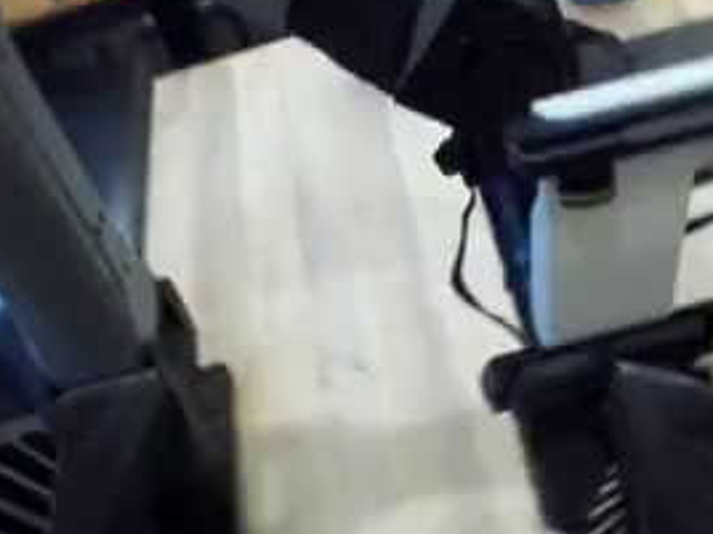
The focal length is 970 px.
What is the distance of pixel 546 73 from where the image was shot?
14.95 inches

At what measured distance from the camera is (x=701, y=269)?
0.623 metres

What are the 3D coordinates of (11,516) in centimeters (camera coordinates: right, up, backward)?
(-4.9, -3.6, -13.8)

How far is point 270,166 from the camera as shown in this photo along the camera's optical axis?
0.856m

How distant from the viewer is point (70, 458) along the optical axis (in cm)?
15.2

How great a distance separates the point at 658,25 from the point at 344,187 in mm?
308

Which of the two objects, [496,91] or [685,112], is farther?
[496,91]

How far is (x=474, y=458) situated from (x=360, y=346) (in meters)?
0.131

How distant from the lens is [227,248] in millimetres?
788

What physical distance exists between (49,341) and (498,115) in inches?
9.38

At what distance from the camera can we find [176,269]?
78.7 centimetres

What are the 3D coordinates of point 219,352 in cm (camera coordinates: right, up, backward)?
(-9.9, -6.2, -70.4)

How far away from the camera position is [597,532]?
404mm

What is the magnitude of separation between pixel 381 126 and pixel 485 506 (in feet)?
1.334

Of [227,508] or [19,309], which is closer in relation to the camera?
[19,309]

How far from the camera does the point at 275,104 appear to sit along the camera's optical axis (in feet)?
3.051

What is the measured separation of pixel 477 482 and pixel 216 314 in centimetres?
26.5

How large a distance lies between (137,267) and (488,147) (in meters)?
0.196

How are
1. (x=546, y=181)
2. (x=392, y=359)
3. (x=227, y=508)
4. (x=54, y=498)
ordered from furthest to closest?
(x=392, y=359)
(x=227, y=508)
(x=546, y=181)
(x=54, y=498)

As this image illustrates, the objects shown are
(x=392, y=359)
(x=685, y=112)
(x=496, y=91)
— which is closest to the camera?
(x=685, y=112)

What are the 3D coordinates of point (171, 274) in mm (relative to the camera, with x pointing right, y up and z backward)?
(-148, -7, -785)

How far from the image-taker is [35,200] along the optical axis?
42.1cm

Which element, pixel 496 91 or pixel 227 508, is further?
pixel 227 508
